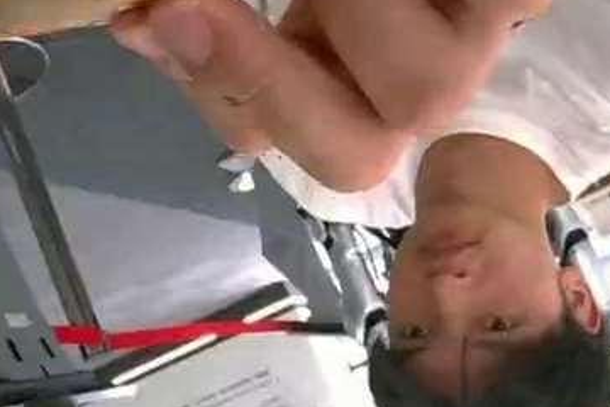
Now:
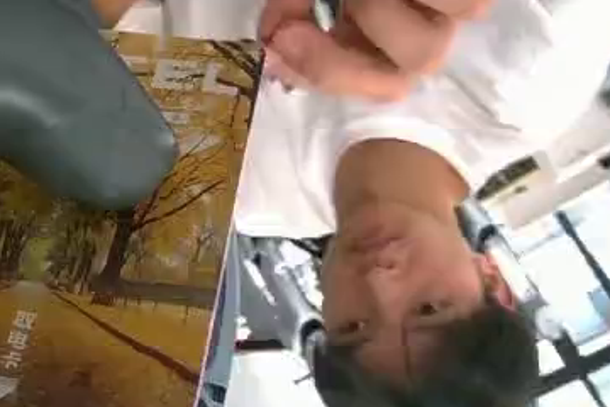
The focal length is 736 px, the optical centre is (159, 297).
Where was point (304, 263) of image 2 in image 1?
[376, 248]
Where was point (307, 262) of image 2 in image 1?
[380, 248]
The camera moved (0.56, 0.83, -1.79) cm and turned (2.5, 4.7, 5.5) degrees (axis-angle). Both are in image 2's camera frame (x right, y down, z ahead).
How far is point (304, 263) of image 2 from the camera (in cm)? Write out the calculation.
Same point in image 1: (376, 248)
Lens distortion: small
Corrected for the turn = (376, 248) rotated by (-2.5, -4.7, -5.5) degrees = (307, 264)
Parallax in x = 307 - 304 = 3 px, too small to triangulate
Estimated depth ≈ 192.3 cm
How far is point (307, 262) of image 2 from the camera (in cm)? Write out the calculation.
Same point in image 1: (380, 248)
Lens distortion: small
Corrected for the turn = (380, 248) rotated by (-2.5, -4.7, -5.5) degrees = (311, 263)
Parallax in x = 311 - 307 = 4 px, too small to triangulate
Estimated depth ≈ 192.7 cm
